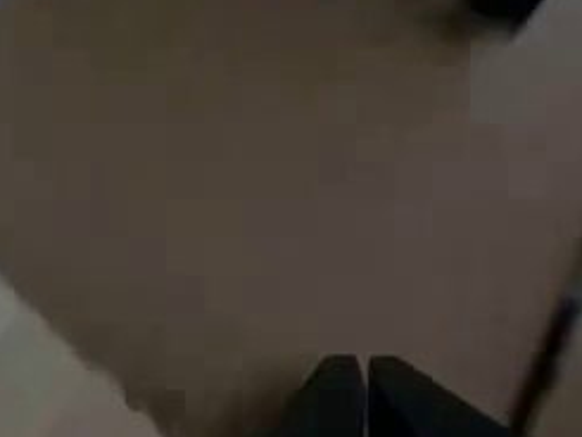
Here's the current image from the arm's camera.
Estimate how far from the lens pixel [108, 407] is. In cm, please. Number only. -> 30.3
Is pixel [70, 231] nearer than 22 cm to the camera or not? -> yes
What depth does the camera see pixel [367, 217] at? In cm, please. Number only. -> 14.1
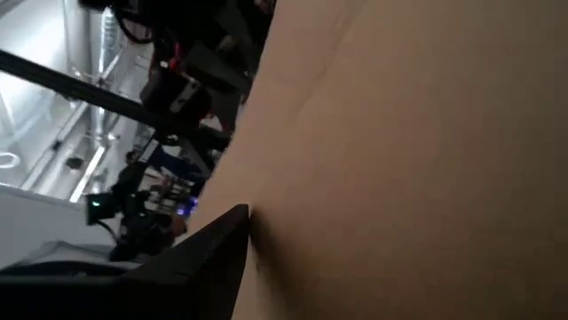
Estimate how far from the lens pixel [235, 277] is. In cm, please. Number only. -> 8.5
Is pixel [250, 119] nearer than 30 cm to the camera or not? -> yes
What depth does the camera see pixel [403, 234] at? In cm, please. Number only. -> 8.1
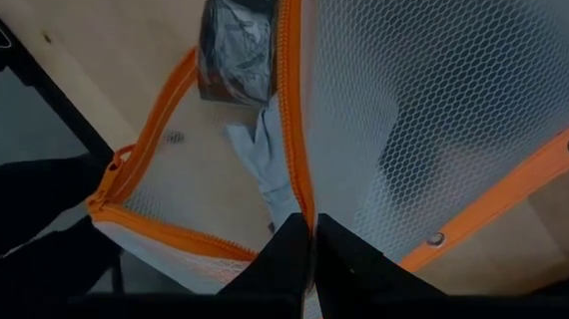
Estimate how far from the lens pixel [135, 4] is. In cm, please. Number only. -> 24.1
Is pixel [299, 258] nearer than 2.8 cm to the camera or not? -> no
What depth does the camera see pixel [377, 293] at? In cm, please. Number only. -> 5.6
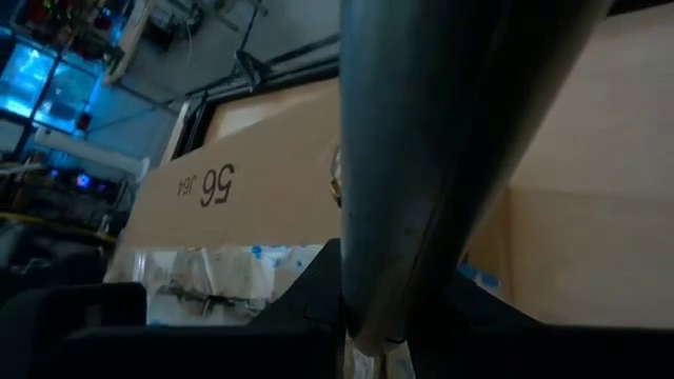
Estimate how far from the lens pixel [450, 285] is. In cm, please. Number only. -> 7.2
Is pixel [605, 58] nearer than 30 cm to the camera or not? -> yes
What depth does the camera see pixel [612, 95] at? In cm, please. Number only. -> 21.3
